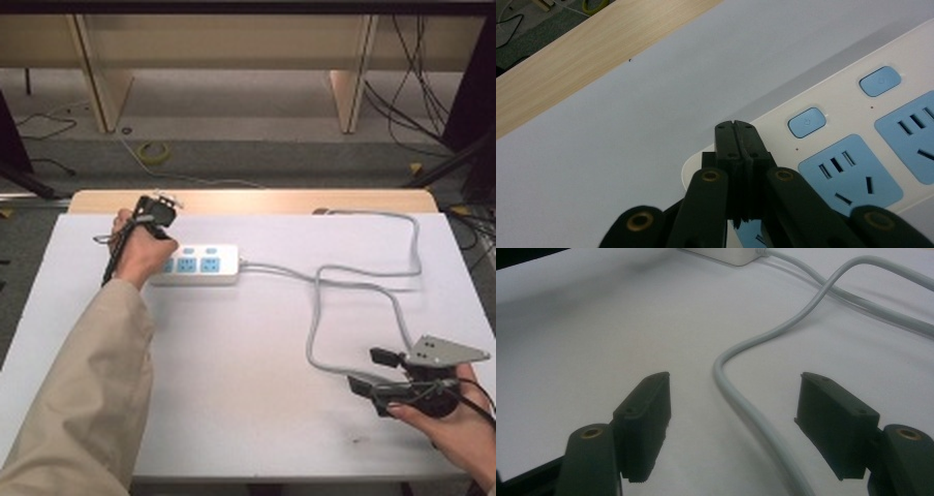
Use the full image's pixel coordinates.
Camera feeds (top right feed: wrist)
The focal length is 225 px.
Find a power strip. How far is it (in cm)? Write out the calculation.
Position in the image: (856, 134)
Edge pixels: (841, 69), (918, 202)
Size in the image = √((918 - 841)² + (202 - 69)²) = 154 px
Actual size ≈ 7.0 cm
Depth = focal length · actual size / size in the image = 225 · 7.0 / 154 = 10.2 cm
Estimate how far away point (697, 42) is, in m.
0.182
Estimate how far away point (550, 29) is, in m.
1.274
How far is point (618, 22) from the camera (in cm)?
23.7
